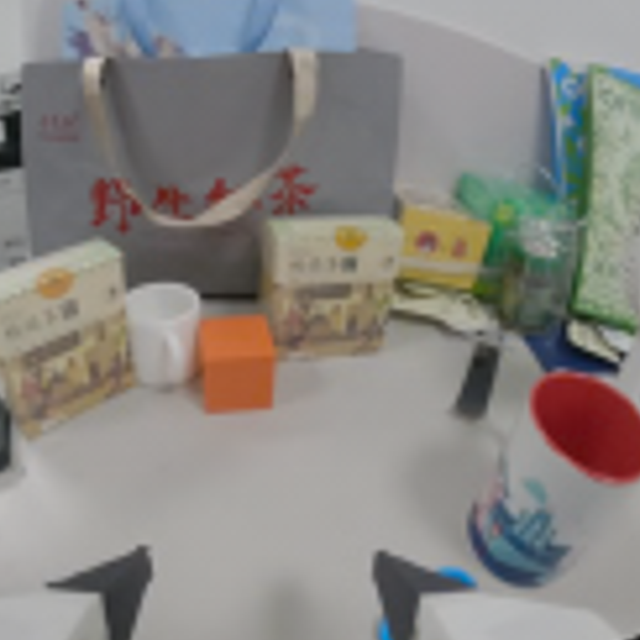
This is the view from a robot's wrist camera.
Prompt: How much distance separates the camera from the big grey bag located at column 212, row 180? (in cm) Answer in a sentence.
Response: The big grey bag located at column 212, row 180 is at a depth of 32.4 centimetres.

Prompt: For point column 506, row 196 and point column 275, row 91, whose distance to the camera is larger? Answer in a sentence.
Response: Depth comparison of point column 506, row 196 and point column 275, row 91: the farther is point column 506, row 196.

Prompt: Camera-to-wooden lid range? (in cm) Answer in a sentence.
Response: This image doesn't seem to have a wooden lid in it.

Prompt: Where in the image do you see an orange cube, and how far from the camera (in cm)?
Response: column 238, row 364, 29.0 centimetres

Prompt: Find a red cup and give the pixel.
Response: column 584, row 432

